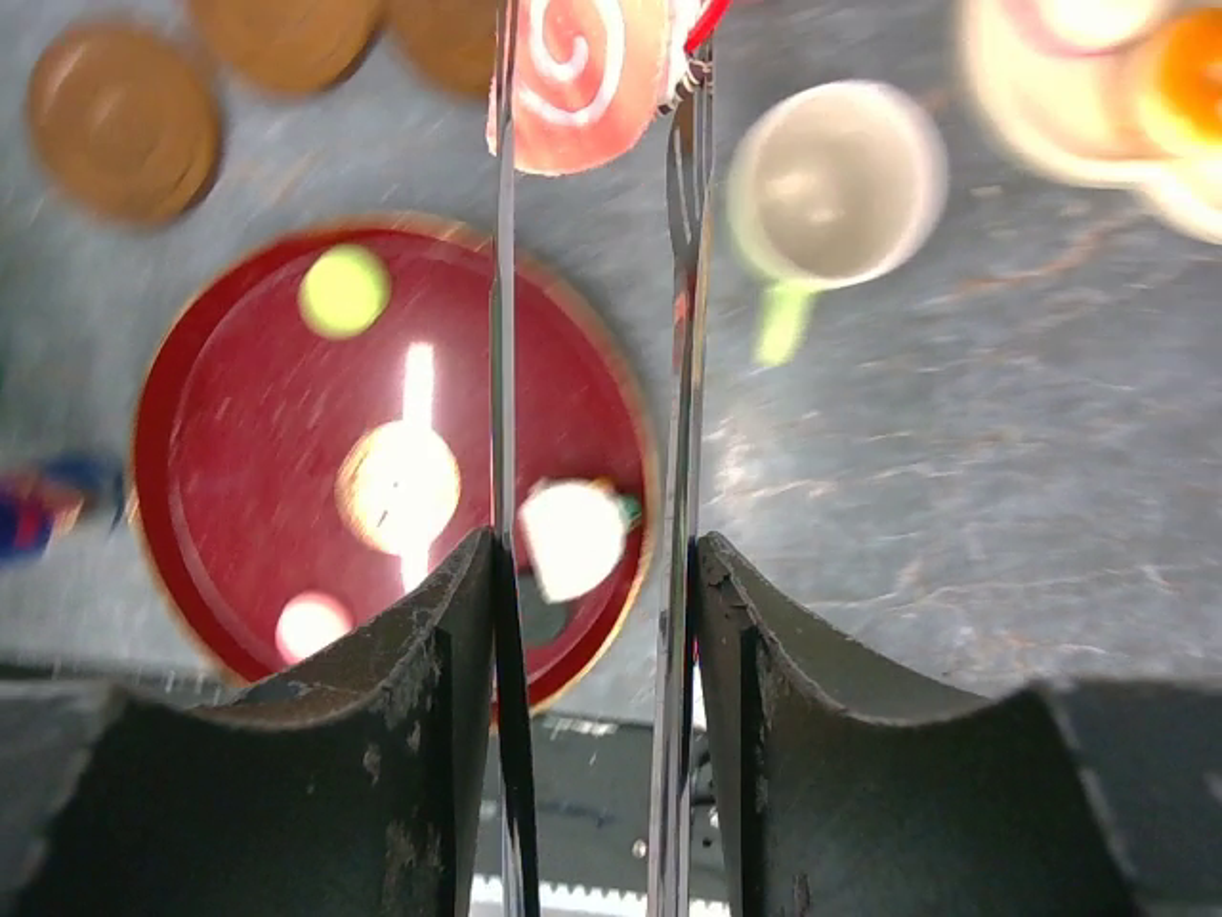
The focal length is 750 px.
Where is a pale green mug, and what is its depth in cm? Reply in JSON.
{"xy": [837, 176], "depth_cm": 31.9}
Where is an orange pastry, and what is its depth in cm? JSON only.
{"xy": [1177, 65], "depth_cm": 35.5}
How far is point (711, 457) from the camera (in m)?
0.431
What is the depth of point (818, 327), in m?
0.417
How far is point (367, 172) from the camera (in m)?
0.418
